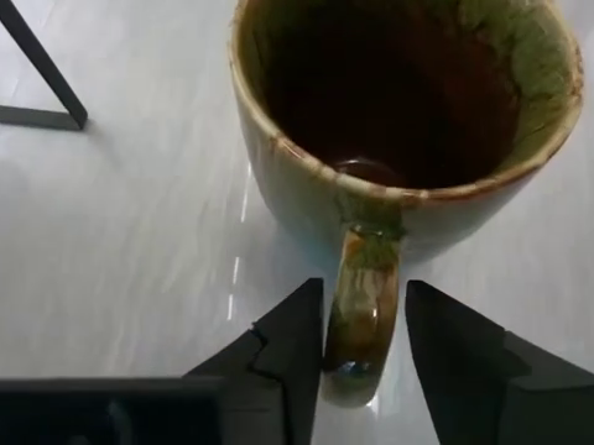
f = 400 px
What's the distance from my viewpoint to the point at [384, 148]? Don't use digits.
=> nineteen centimetres
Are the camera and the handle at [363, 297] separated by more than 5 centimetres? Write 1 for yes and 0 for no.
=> 1
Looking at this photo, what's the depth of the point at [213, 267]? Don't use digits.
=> twenty centimetres
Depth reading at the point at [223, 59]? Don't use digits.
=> twenty-six centimetres
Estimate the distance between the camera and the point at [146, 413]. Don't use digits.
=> four centimetres
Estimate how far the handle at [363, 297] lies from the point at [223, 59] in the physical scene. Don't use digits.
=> twenty-one centimetres
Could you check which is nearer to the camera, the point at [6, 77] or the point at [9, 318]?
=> the point at [9, 318]
